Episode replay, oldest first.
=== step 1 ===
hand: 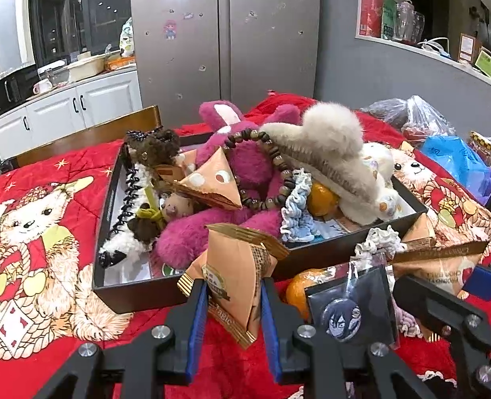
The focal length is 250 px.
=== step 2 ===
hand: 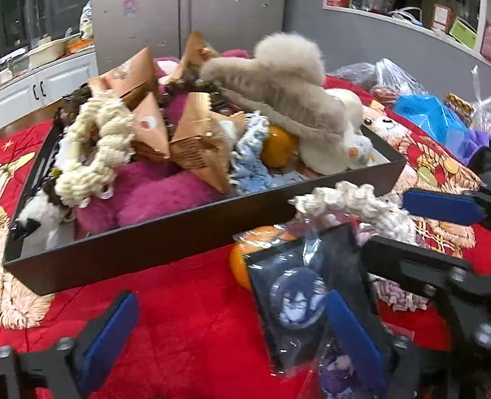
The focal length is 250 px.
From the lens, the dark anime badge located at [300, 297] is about 11 cm away.
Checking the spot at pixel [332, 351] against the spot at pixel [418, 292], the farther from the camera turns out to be the spot at pixel [332, 351].
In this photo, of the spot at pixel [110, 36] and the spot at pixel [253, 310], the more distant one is the spot at pixel [110, 36].
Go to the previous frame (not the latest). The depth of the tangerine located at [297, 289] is 15 cm.
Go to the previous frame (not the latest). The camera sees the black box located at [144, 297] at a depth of 15 cm.
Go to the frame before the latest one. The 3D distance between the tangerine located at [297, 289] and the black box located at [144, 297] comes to 11 cm.
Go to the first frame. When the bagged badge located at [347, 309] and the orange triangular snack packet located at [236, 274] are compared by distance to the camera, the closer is the orange triangular snack packet.
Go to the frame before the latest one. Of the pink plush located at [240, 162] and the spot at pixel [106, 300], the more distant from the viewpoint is the pink plush located at [240, 162].
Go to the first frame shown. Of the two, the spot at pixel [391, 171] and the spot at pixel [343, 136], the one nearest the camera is the spot at pixel [343, 136].
